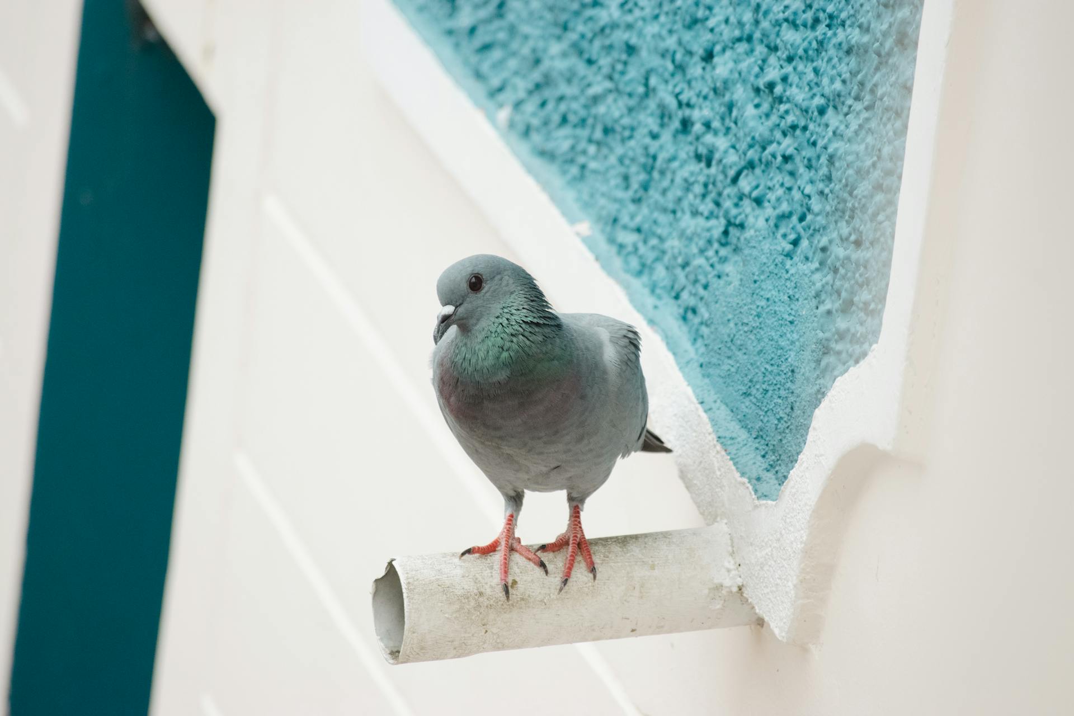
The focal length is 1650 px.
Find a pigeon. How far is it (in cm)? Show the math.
Position in the image: (535, 396)
Edges: (483, 254), (596, 573)
Size in the image = sqrt((596 - 483)^2 + (573 - 254)^2) = 338 px
Real size ≈ 22.6 cm
Distance = focal length * real size / size in the image = 1650 * 22.6 / 338 = 110.3 cm
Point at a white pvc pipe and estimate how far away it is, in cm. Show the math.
Position in the image: (550, 616)
Edges: (373, 616), (740, 581)
Size in the image = sqrt((740 - 373)^2 + (616 - 581)^2) = 369 px
Real size ≈ 25.8 cm
Distance = focal length * real size / size in the image = 1650 * 25.8 / 369 = 115.4 cm
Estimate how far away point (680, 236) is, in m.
1.272
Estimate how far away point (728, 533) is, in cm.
119.5
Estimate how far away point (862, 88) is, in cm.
104.5
